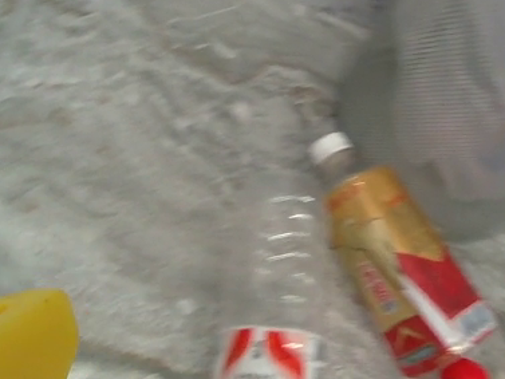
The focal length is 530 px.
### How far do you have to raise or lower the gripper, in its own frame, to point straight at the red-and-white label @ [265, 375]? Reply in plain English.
It's 16.9 cm down in the gripper's frame.

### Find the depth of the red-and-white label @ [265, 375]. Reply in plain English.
27.7 cm from the camera.

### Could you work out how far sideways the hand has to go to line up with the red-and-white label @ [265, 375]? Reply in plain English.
It's 3.6 cm to the left.

